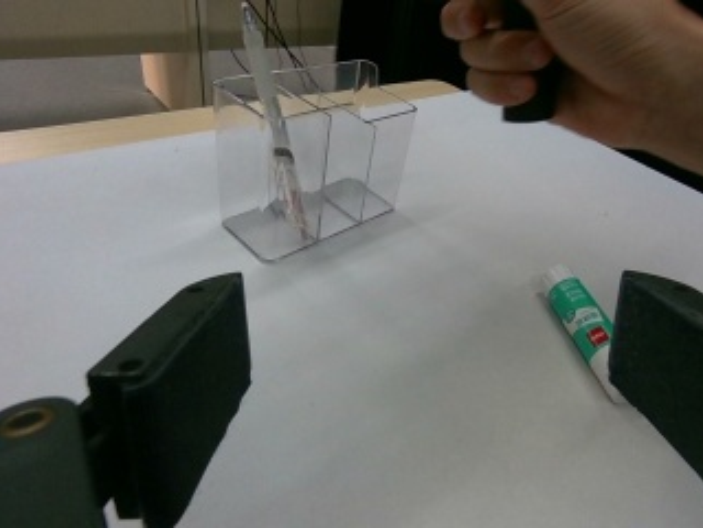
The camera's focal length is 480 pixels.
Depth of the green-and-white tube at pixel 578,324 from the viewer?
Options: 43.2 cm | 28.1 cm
28.1 cm
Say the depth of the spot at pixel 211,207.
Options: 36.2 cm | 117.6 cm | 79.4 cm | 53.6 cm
36.2 cm
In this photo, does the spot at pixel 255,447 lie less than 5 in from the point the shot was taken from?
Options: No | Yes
No
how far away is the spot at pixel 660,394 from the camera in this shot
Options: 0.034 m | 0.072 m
0.072 m
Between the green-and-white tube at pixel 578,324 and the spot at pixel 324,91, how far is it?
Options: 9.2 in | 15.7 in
9.2 in
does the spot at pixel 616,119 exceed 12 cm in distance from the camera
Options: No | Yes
Yes
